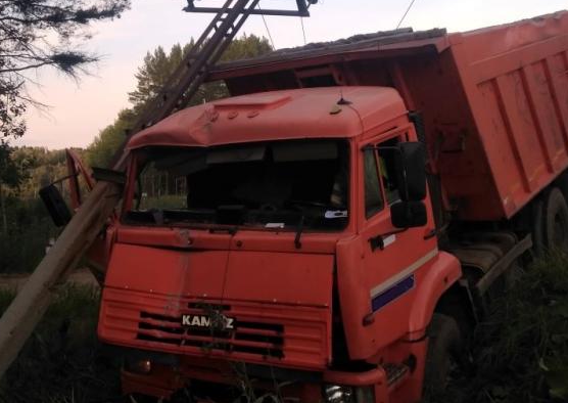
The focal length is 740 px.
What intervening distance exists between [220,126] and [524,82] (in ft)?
14.1

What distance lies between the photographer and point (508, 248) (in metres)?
7.27

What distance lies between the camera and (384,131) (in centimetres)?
501

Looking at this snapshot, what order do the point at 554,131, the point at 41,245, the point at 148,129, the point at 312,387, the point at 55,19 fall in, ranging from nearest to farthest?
the point at 312,387
the point at 148,129
the point at 554,131
the point at 41,245
the point at 55,19

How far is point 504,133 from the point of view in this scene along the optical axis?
722 centimetres

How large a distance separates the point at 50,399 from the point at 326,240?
8.31ft

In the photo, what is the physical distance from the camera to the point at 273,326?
4.17 meters

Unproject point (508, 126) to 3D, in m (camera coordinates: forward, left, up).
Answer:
(7.30, -2.21, 0.74)

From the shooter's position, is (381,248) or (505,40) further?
(505,40)

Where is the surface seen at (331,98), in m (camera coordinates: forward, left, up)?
(5.17, -0.33, 0.72)

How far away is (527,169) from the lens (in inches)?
304

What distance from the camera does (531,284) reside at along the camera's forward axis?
581cm

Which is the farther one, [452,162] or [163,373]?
[452,162]

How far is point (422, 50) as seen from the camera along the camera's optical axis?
20.2 ft

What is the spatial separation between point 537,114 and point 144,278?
5337 millimetres

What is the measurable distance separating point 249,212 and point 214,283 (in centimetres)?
59

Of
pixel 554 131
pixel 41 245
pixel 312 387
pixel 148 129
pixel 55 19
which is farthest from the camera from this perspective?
pixel 55 19

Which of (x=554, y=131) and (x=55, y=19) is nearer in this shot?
(x=554, y=131)

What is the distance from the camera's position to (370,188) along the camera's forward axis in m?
4.72

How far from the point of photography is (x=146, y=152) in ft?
17.2

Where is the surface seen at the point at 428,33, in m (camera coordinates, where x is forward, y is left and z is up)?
(6.31, -1.23, 1.44)

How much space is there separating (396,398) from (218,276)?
1335 mm

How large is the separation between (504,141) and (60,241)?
430cm
